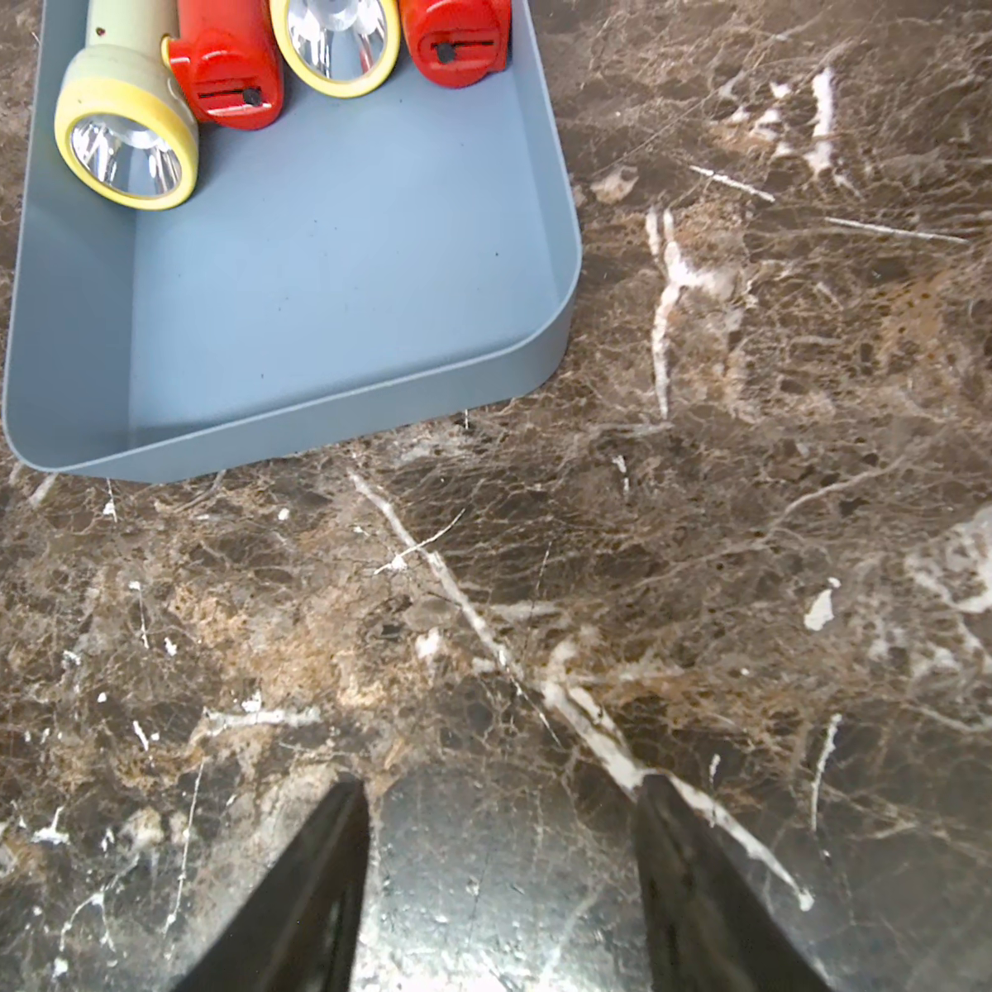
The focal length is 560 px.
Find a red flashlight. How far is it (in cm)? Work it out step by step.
Location: (223, 59)
Opposite edges: (168, 64), (280, 64)
Size in the image = 280 - 168 = 112 px
Real size ≈ 4.1 cm
Distance from the camera = focal length * real size / size in the image = 560 * 4.1 / 112 = 20.5 cm
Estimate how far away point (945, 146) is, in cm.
17.7
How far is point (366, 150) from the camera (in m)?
0.222
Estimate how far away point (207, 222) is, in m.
0.230
